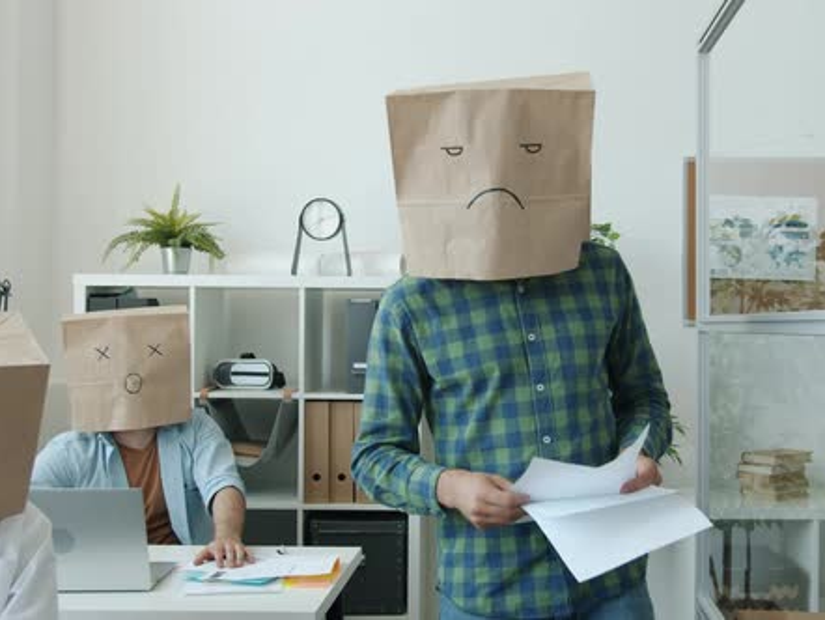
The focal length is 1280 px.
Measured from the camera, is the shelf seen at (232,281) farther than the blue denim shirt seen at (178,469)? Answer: Yes
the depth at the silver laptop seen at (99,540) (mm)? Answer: 2699
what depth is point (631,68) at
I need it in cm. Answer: 435.9
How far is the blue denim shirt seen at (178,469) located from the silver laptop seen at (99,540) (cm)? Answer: 48.9
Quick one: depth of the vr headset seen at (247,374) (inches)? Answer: 161.9
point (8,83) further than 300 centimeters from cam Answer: Yes
